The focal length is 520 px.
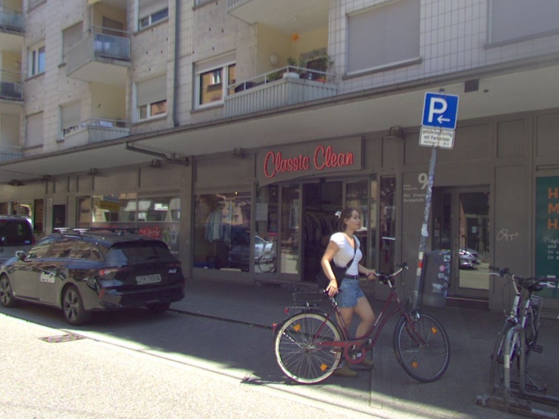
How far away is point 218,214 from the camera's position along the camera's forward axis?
14.1 metres

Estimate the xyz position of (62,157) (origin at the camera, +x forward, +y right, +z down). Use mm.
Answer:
(15766, -6505, -1533)

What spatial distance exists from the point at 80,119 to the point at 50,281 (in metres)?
11.1

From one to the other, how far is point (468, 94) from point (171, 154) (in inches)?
382

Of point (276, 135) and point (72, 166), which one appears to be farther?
point (72, 166)

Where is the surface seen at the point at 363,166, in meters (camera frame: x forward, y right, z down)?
(10.67, 1.74, -0.86)

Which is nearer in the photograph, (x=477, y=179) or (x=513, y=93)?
(x=513, y=93)

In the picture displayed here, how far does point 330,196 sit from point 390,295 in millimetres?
12640

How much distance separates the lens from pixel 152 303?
819 cm

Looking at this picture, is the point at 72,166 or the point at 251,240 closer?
the point at 251,240

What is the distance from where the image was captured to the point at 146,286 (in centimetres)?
823

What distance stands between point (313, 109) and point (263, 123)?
1.48 m

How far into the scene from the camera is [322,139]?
1154cm

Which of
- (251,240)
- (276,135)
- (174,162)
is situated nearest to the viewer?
(276,135)

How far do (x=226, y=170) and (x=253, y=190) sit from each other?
1.17 meters

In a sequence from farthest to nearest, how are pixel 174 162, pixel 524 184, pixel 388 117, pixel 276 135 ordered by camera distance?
pixel 174 162 > pixel 276 135 > pixel 388 117 > pixel 524 184

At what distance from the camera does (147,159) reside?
50.2 ft

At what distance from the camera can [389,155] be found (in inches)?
410

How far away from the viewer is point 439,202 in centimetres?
964

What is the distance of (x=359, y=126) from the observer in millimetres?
10299

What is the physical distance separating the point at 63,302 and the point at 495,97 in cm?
764

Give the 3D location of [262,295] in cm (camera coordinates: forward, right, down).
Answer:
(1163, -38, 188)

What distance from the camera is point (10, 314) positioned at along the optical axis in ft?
31.4
